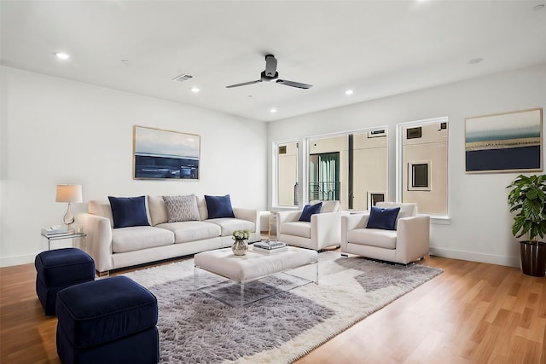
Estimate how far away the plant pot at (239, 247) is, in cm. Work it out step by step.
Opposite edges: (231, 247), (248, 247)
True span ≈ 17.6 cm
Apparent span = 248 - 231 = 17 px
Focal length ≈ 310 px
Distance = focal length * true span / apparent span = 310 * 17.6 / 17 = 320.9 cm
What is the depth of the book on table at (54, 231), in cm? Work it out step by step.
Opposite edges: (40, 232), (68, 228)
True span ≈ 33.7 cm
Apparent span = sqrt((68 - 40)^2 + (232 - 228)^2) = 28 px
Distance = focal length * true span / apparent span = 310 * 33.7 / 28 = 373.1 cm
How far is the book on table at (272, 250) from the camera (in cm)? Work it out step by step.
Opposite edges: (252, 250), (288, 249)
True span ≈ 38.4 cm
Apparent span = sqrt((288 - 252)^2 + (250 - 249)^2) = 36 px
Distance = focal length * true span / apparent span = 310 * 38.4 / 36 = 330.7 cm
